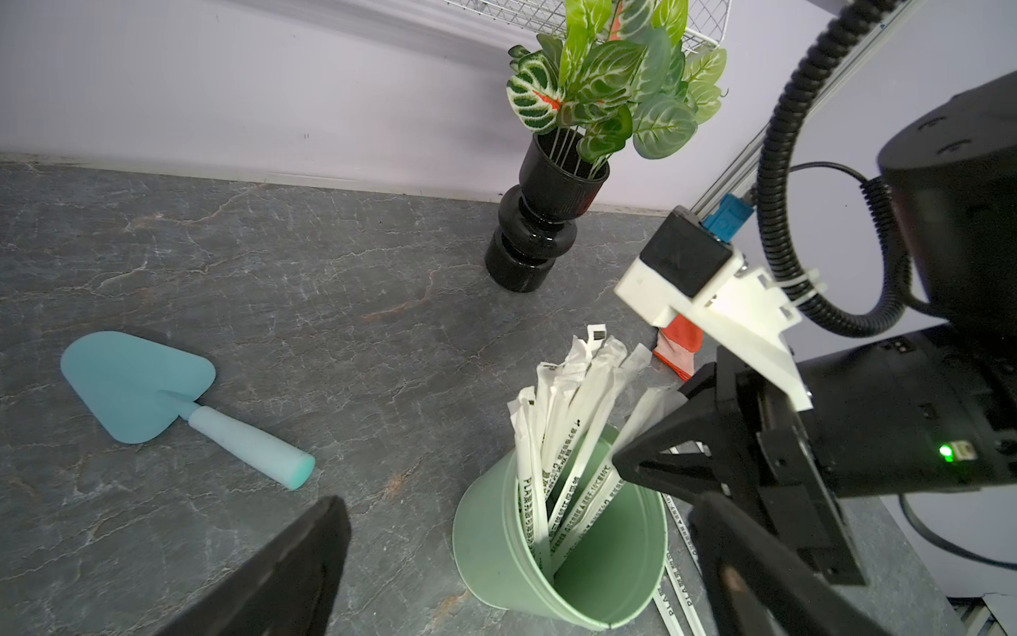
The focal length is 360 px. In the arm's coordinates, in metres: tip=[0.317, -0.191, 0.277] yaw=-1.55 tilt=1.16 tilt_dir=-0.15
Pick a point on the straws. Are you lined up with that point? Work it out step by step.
Straws: at (572, 417)
Where the gripper would land, going straight down: (397, 580)
Gap right in the image ≈ 0.061 m
Gap up in the image ≈ 0.061 m
Image right, in the arm's axes = (cos(yaw), sin(yaw)) = (cos(-1.55), sin(-1.55)) = (0.021, -1.000)
Image up, in the arm's axes = (-sin(yaw), cos(yaw)) = (1.000, 0.021)
Move = gap right * image right + gap up * image up = 0.061 * (0.021, -1.000) + 0.061 * (1.000, 0.021) = (0.062, -0.060) m
Goal = tip + move = (0.317, -0.191) + (0.062, -0.060) = (0.379, -0.251) m
Length of the move = sqrt(0.062^2 + (-0.060)^2) = 0.086 m
Lined up (within 0.02 m)? 0.086 >= 0.02, so no
